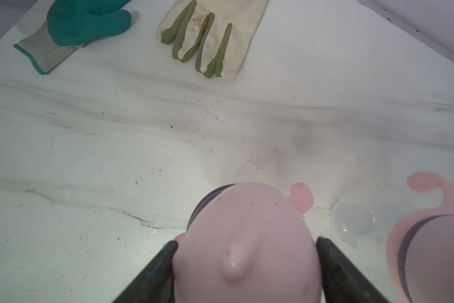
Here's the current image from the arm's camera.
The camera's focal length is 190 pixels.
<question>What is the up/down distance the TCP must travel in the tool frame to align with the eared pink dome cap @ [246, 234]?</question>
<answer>Up: 25 millimeters</answer>
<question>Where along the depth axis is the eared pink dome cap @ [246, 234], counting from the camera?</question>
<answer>About 74 millimeters</answer>
